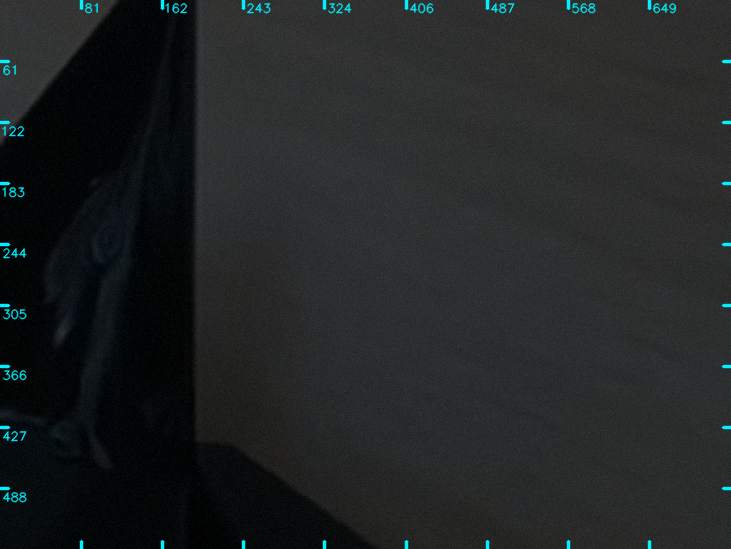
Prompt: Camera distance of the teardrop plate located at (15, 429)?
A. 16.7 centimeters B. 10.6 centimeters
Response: B

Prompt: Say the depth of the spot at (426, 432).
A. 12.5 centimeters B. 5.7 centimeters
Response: A

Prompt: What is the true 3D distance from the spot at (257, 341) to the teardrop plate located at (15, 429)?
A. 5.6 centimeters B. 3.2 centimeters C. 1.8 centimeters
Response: B

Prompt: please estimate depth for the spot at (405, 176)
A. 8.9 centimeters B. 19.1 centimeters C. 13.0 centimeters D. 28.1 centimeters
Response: C

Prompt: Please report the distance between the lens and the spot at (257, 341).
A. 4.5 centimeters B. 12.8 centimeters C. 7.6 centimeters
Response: B

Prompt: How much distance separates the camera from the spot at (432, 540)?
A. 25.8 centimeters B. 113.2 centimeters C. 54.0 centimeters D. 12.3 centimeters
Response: D

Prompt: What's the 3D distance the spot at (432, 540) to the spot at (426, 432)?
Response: 1.2 centimeters

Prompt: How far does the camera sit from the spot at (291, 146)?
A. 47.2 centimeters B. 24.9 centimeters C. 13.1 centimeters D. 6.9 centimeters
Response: C

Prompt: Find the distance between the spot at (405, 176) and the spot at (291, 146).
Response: 1.4 centimeters

